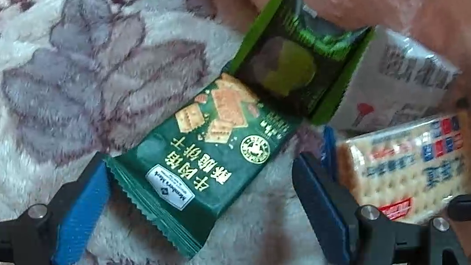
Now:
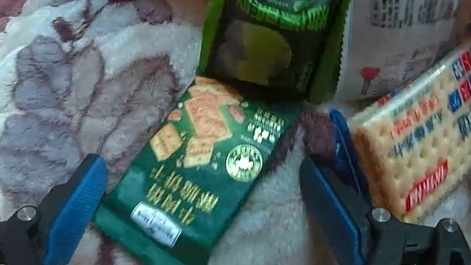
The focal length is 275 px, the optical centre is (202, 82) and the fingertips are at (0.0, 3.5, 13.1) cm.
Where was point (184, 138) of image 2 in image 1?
[207, 119]
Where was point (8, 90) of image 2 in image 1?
[47, 25]
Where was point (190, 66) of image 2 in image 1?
[220, 59]
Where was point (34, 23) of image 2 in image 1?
out of view
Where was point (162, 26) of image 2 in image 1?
[205, 20]
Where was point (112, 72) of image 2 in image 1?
[150, 43]
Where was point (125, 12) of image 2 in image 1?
out of view
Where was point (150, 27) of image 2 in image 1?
[194, 17]
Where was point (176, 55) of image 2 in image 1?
[211, 47]
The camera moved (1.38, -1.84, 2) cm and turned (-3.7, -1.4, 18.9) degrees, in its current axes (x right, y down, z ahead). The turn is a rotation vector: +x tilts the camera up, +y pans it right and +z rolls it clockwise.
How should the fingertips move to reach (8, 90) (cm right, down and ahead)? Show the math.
Match in image 1: (47, 25)
Lens distortion: too large to triangulate
Depth ≈ 14.4 cm
Right of the camera ≈ -12.4 cm
Down from the camera ≈ 0.5 cm
From the fingertips = (right, down, depth) − fingertips = (-12.4, 0.5, 14.4) − (0.0, 3.5, 13.1) = (-12.4, -3.0, 1.3) cm
Would closing now pinch that exact spot? no
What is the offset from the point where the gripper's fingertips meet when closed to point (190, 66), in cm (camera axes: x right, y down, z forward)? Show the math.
Match in image 1: (220, 59)
Lens distortion: small
With the camera's turn undone = (220, 59) rotated by (3.7, 1.4, -18.9) degrees = (215, 36)
Shift in y = 36 − 66 = -30 px
Pixels from centre = 36 − 82 = -46 px
Depth = (focal length × move down − pixels from centre × move ahead) / shift = (275 × (-1.84) − (-46) × 2) / (-30) = (-506 − (-92)) / (-30) = -414 / (-30) = 13.8 cm
Right of the camera = (x − centre x) × depth / focal length = (190 − 202) × 13.8 / 275 = -0.6 cm
Down from the camera = (y − centre y) × depth / focal length = (66 − 82) × 13.8 / 275 = -0.8 cm
From the fingertips = (right, down, depth) − fingertips = (-0.6, -0.8, 13.8) − (0.0, 3.5, 13.1) = (-0.6, -4.3, 0.7) cm
Would closing now pinch that exact spot? no
